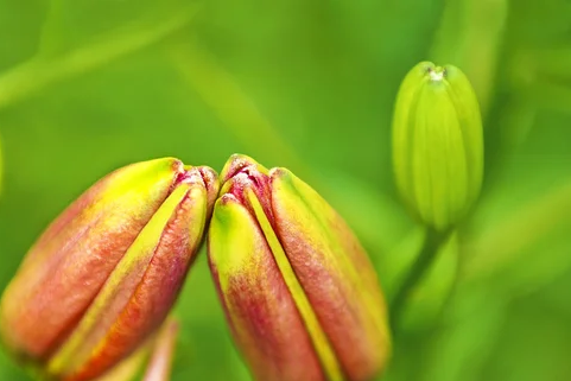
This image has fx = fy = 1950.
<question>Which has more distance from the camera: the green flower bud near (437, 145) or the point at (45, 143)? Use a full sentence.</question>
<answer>Of the point at (45, 143) and the green flower bud near (437, 145), the more remote from the camera is the point at (45, 143).</answer>
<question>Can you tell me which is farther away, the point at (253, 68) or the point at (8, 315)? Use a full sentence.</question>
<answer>Of the point at (253, 68) and the point at (8, 315), the more remote from the camera is the point at (253, 68).</answer>
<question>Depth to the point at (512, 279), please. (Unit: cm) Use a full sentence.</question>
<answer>Seen from the camera, the point at (512, 279) lies at a depth of 42.3 centimeters.</answer>
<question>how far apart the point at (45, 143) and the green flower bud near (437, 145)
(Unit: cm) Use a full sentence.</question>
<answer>The distance separating the point at (45, 143) and the green flower bud near (437, 145) is roughly 14.3 centimeters.</answer>
